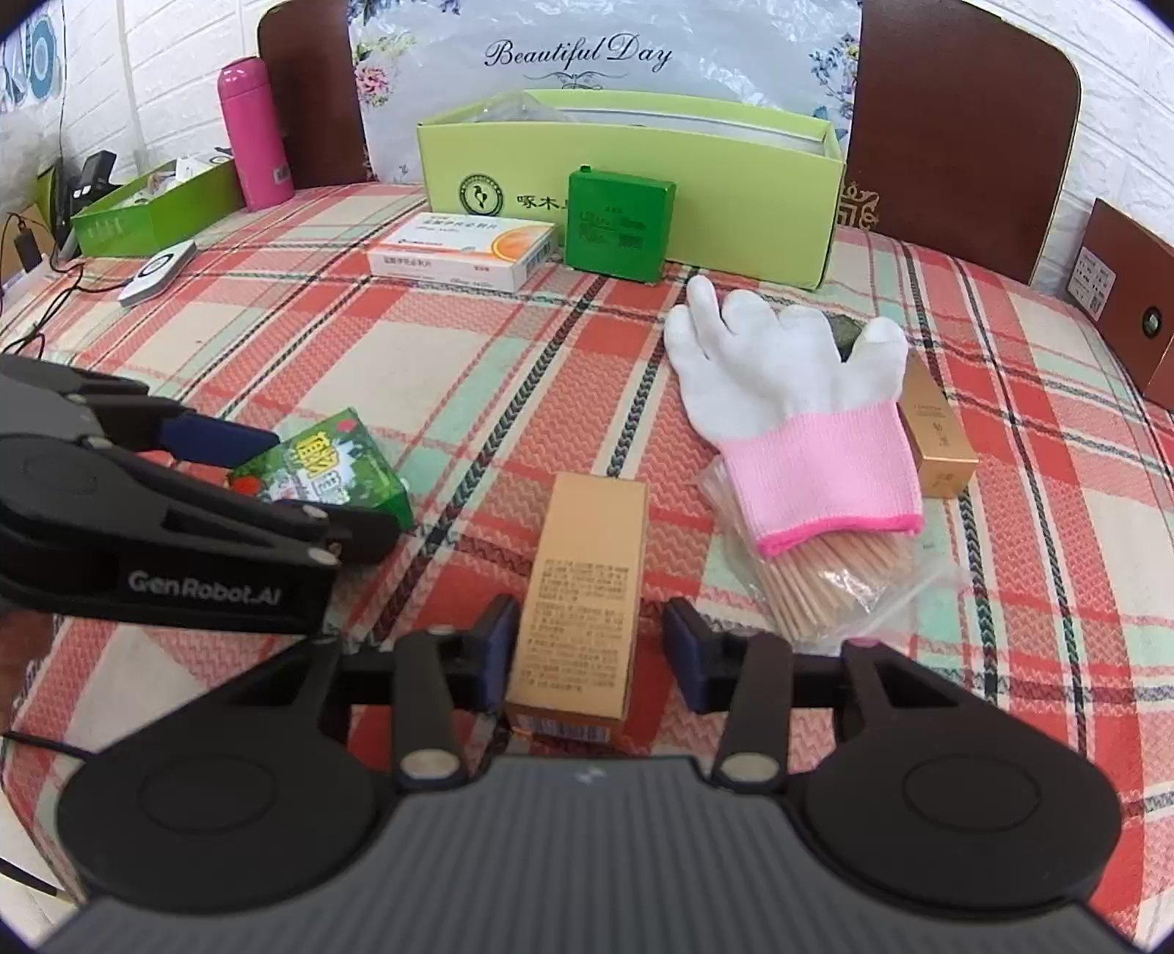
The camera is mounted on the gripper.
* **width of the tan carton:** 2.8 cm.
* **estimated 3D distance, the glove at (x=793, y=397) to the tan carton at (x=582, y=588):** 12.0 cm.
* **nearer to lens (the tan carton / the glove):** The tan carton.
